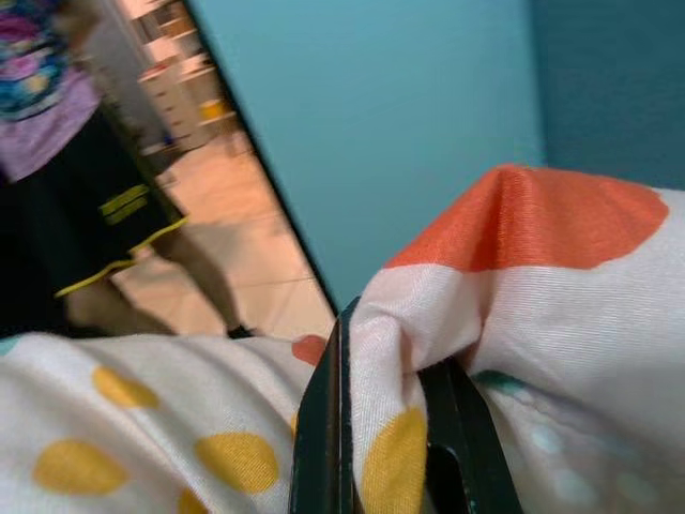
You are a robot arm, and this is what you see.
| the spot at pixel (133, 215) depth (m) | 0.95 |
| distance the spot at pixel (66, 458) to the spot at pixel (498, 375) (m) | 0.08 |
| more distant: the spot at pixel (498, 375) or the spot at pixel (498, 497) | spot at pixel (498, 375) |
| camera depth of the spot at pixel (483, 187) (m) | 0.09 |
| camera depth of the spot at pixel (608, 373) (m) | 0.07 |
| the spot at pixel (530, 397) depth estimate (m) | 0.08 |
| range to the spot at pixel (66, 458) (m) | 0.07 |
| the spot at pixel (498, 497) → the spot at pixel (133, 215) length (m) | 1.01 |
